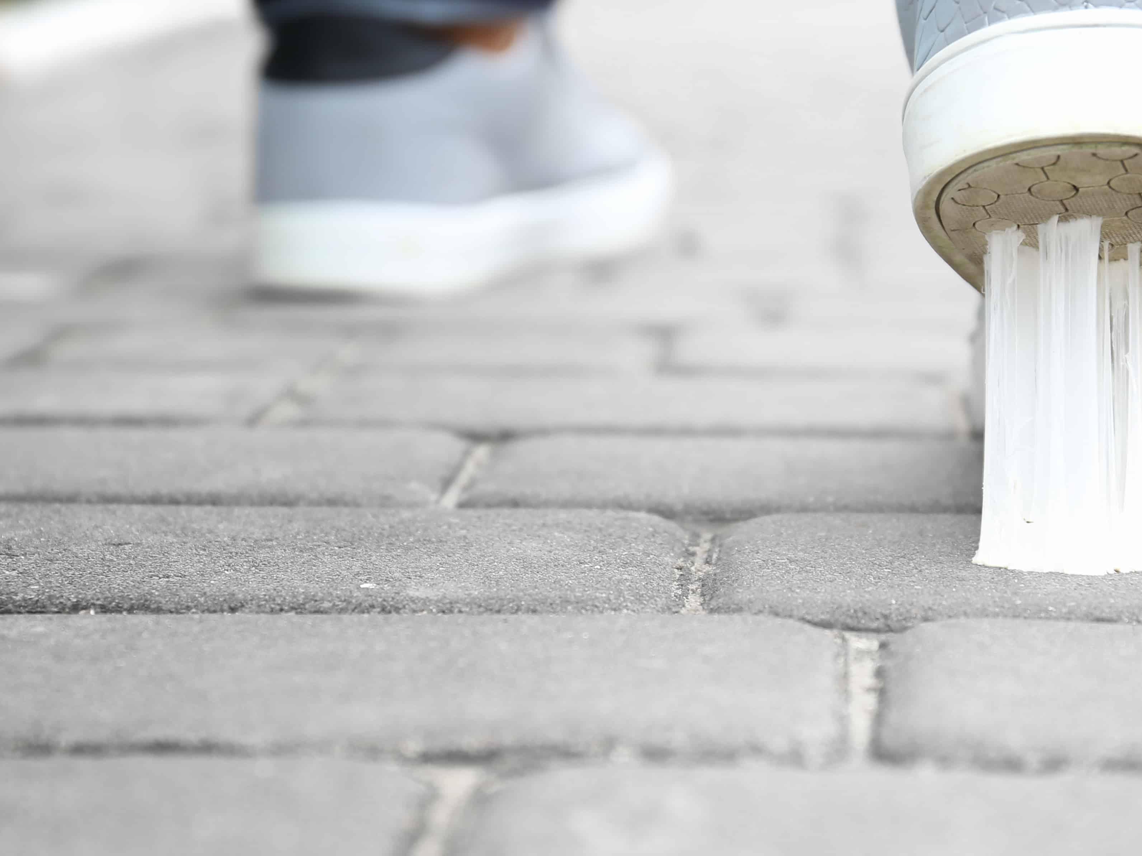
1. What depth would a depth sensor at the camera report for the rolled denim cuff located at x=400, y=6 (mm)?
1078
